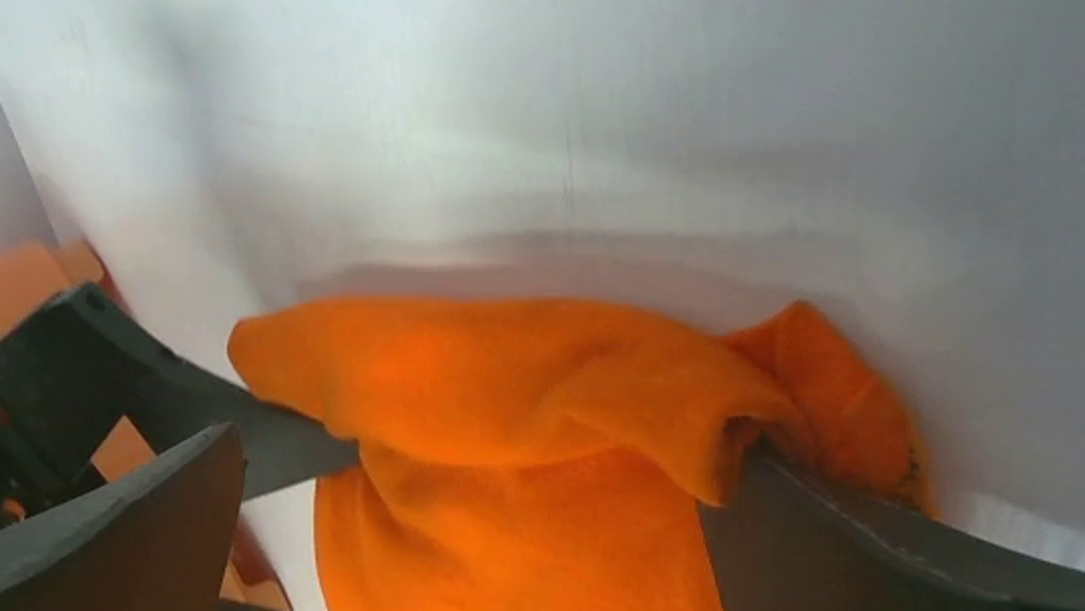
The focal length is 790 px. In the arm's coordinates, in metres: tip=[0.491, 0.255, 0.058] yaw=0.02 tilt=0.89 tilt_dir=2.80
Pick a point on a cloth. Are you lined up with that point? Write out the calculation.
Cloth: at (517, 575)
Going straight down, the gripper lands at: (547, 392)
Offset right in the picture ≈ -0.007 m
Offset up in the picture ≈ -0.066 m
Picture right, in the arm's axes = (cos(yaw), sin(yaw)) = (cos(0.02), sin(0.02)) = (1.000, 0.020)
Picture up, in the arm's axes = (-sin(yaw), cos(yaw)) = (-0.020, 1.000)
Move = offset right * picture right + offset up * picture up = -0.007 * (1.000, 0.020) + (-0.066) * (-0.020, 1.000) = (-0.006, -0.066) m
Target = tip + move = (0.491, 0.255) + (-0.006, -0.066) = (0.485, 0.189) m
Distance to move = sqrt((-0.006)^2 + (-0.066)^2) = 0.066 m
Lined up (within 0.02 m)? 0.066 >= 0.02, so no
